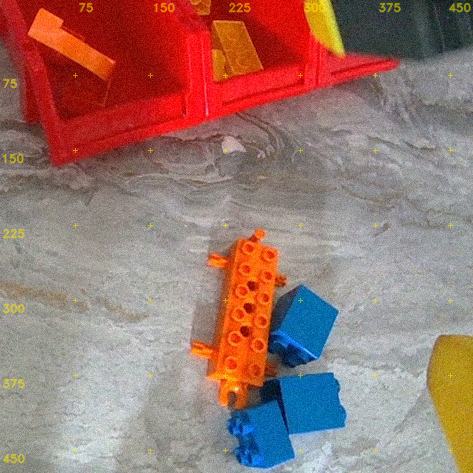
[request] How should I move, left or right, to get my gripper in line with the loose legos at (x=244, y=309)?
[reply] Easy: right.
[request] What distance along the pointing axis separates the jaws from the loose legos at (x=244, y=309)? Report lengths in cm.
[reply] 17.2 cm or so.
